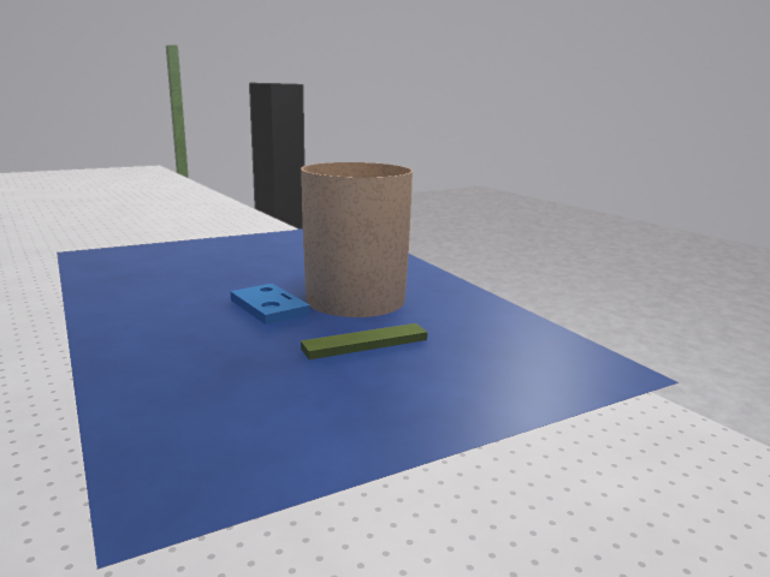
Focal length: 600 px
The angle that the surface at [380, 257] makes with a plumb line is 1°.
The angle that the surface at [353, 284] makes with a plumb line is 2°.
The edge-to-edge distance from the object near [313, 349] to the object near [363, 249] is 1.9 inches.
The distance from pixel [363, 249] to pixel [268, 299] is 4.4 inches.
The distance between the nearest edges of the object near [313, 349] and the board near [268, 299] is 2.6 inches.
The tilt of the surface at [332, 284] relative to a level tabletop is 88°.
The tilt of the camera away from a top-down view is 71°.
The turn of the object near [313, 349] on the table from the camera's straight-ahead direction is 65°.
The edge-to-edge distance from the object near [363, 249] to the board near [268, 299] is 0.4 inches.
